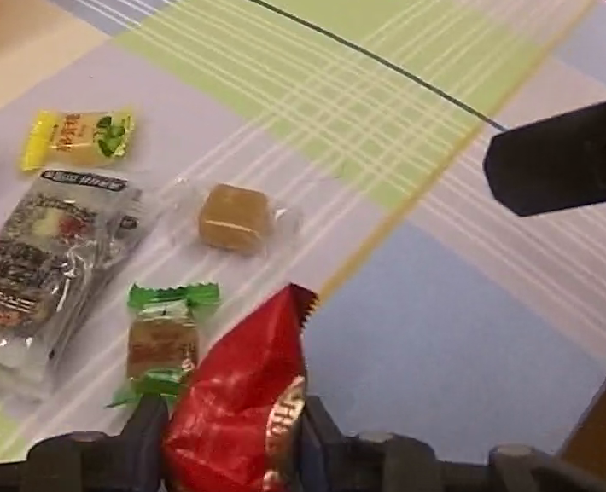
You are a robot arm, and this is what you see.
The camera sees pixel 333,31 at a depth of 12.1 inches.
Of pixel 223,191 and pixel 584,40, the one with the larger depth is pixel 584,40.
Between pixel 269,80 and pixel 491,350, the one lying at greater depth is pixel 269,80.
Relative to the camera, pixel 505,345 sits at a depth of 7.9 inches.
